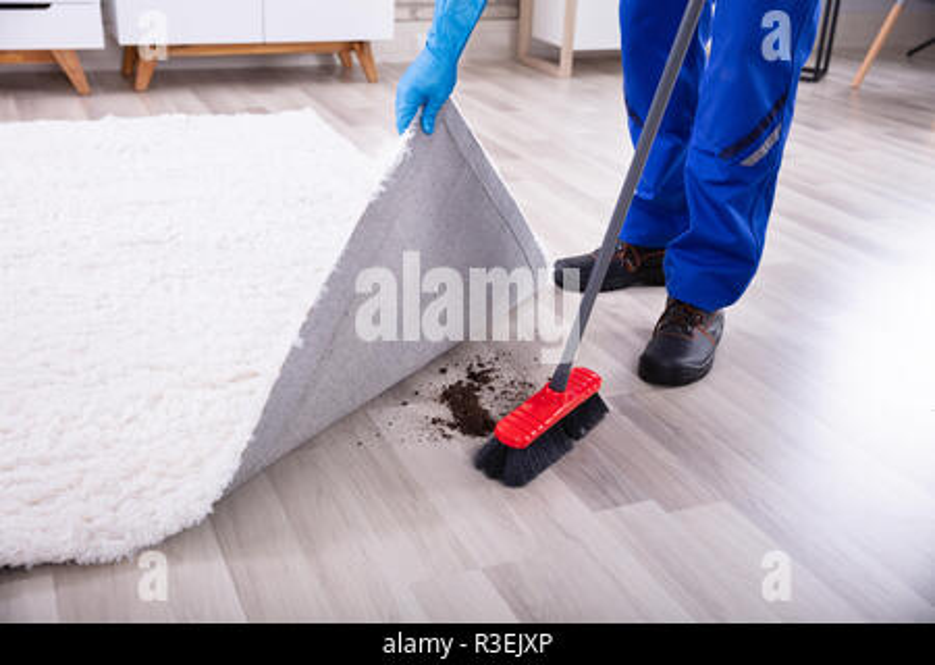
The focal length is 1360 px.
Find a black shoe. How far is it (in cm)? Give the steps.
Pixel: (620, 269)
Edges: (555, 273), (661, 264)
Span in the image = √((661 - 555)² + (273 - 264)²) = 106 px
Real span ≈ 19.5 cm
Depth = focal length · real span / span in the image = 1360 · 19.5 / 106 = 250.2 cm
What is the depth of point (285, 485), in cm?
187.1
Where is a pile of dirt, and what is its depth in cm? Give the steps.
Pixel: (478, 397)
Edges: (435, 427), (508, 377)
Span in the image = √((508 - 435)² + (427 - 377)²) = 88 px
Real span ≈ 13.5 cm
Depth = focal length · real span / span in the image = 1360 · 13.5 / 88 = 208.6 cm
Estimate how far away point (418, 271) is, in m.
2.00
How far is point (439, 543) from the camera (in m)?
1.77
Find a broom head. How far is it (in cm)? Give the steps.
Pixel: (543, 431)
Edges: (487, 474), (599, 383)
Span in the image = √((599 - 487)² + (474 - 383)²) = 144 px
Real span ≈ 20.3 cm
Depth = focal length · real span / span in the image = 1360 · 20.3 / 144 = 191.7 cm
